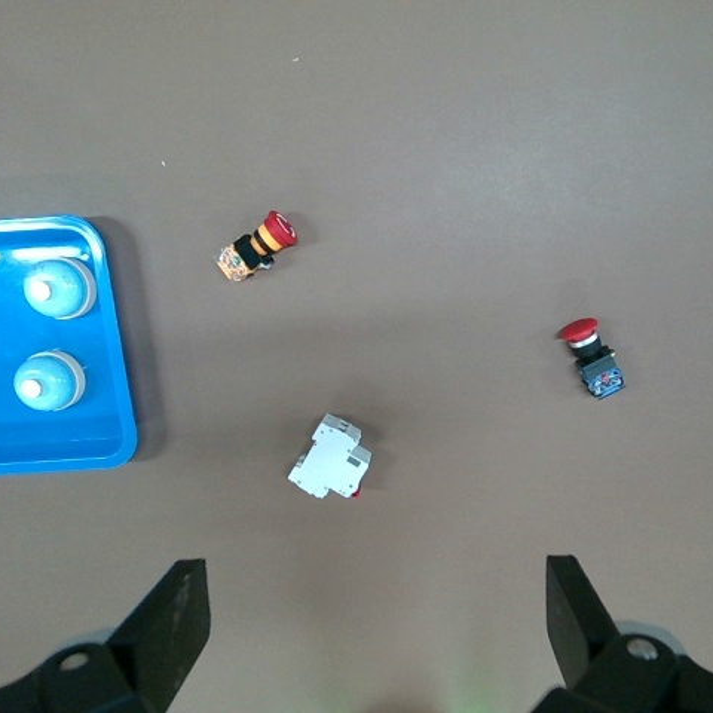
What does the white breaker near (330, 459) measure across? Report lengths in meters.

Approximately 0.062 meters.

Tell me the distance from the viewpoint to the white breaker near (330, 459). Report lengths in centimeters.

Roughly 59.5 centimeters.

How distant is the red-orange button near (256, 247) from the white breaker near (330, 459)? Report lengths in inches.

Around 8.9 inches.

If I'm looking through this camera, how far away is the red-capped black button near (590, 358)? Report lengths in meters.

Somewhere near 0.578 meters.

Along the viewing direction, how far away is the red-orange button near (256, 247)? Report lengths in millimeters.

It's roughly 562 millimeters from the lens.

